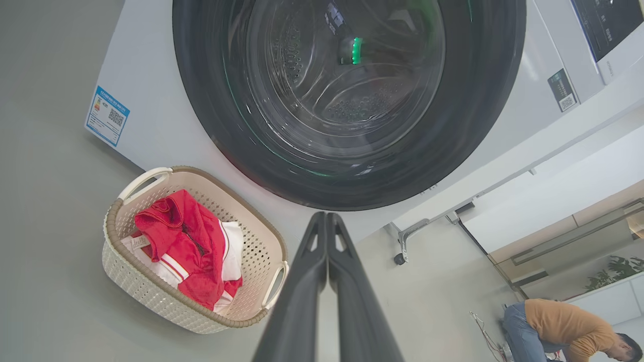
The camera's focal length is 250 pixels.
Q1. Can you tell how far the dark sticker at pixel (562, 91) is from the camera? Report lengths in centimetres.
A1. 35.0 cm

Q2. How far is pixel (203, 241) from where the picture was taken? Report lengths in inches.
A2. 17.5 in

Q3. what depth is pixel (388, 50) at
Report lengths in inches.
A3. 15.0 in

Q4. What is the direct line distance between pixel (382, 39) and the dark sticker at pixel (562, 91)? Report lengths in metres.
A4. 0.282 m

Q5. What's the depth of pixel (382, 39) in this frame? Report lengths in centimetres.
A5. 37.5 cm

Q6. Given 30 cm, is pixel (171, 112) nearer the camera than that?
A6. No

